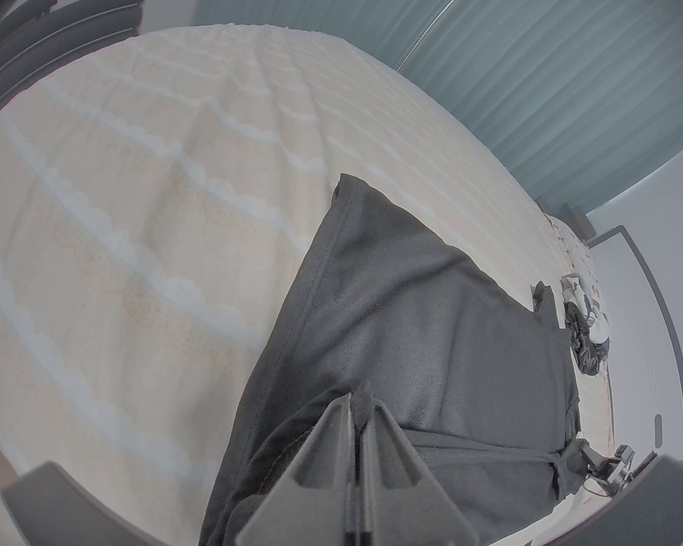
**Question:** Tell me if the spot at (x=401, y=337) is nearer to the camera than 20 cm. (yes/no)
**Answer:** Yes

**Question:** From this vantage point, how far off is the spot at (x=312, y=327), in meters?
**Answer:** Relative to the camera, the spot at (x=312, y=327) sits at a depth of 0.123 m.

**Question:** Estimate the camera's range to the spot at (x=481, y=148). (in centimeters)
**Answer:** From the viewpoint of this photo, the spot at (x=481, y=148) is 73.4 cm away.

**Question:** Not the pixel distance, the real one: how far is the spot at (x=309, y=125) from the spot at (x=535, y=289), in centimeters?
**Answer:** A straight line from the spot at (x=309, y=125) to the spot at (x=535, y=289) would be 47.0 cm long.

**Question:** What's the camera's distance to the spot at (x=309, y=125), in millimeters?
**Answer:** Along the camera's viewing axis, the spot at (x=309, y=125) is 224 mm out.

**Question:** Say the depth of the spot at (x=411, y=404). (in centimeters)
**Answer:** Along the camera's viewing axis, the spot at (x=411, y=404) is 12.4 cm out.

